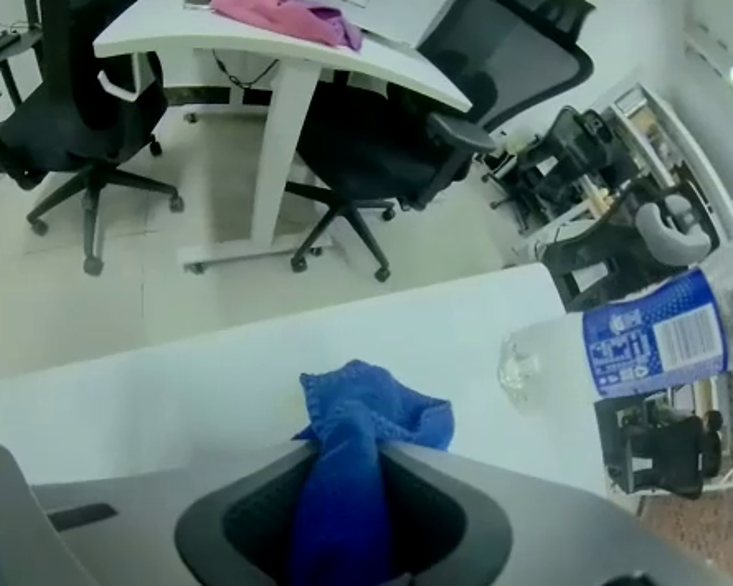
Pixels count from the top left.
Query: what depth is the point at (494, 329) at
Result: 18.8 cm
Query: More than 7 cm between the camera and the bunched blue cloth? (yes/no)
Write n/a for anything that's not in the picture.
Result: Yes
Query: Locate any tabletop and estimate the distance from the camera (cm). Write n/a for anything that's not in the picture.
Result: (152, 390), 7.8 cm
